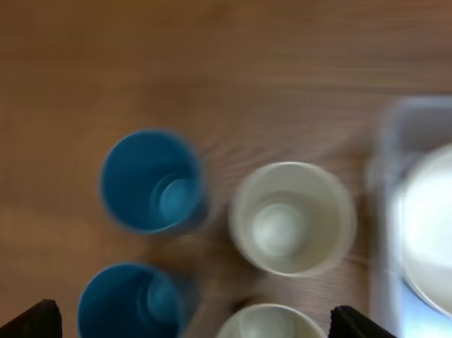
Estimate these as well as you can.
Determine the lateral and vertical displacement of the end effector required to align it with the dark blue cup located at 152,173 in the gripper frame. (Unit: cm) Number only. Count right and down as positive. -5.2, 10.2
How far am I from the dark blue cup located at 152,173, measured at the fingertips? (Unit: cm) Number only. 33.4
